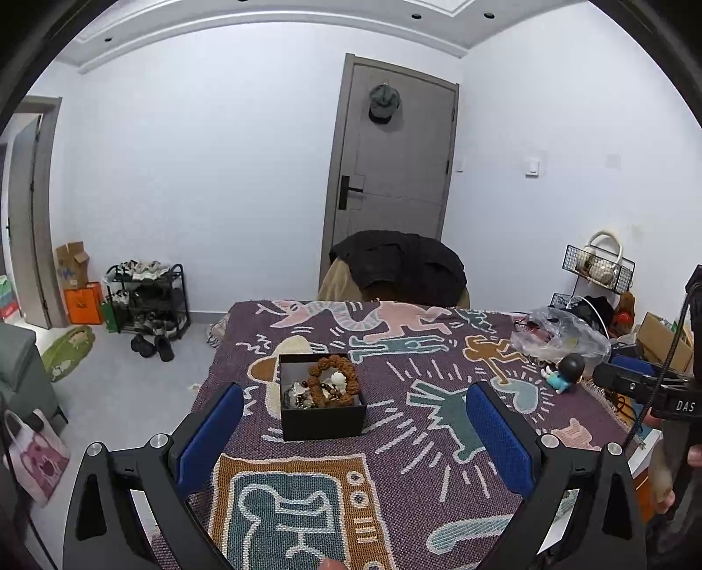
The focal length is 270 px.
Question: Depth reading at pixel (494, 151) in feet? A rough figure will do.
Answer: 4ft

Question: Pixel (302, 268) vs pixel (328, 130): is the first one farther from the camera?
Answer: yes

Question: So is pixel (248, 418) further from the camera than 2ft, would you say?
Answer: no

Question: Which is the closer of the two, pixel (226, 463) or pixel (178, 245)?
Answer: pixel (226, 463)

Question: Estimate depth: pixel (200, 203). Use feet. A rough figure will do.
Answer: 5ft

